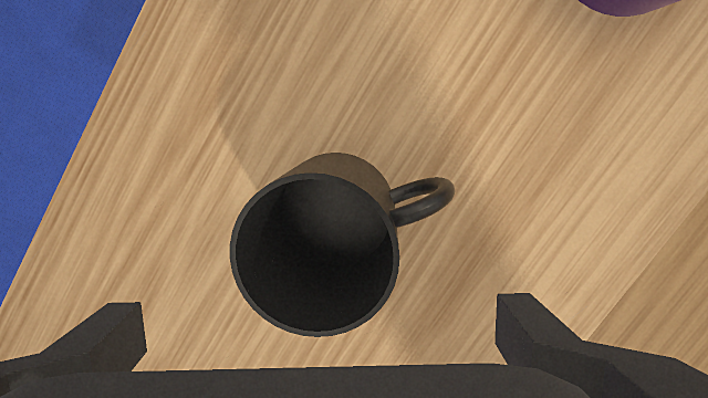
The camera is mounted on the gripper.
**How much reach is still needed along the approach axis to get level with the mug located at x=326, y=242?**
19.4 centimetres more.

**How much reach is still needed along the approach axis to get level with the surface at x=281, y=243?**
17.6 centimetres more.

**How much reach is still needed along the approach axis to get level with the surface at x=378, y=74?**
19.8 centimetres more.

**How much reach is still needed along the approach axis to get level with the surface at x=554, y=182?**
18.8 centimetres more.

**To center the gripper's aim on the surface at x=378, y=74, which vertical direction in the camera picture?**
Go up to aim at the surface at x=378, y=74.

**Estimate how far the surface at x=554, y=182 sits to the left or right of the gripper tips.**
14.7 centimetres to the right or so.

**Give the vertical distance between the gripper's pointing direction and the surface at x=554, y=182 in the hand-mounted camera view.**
0.6 centimetres up.

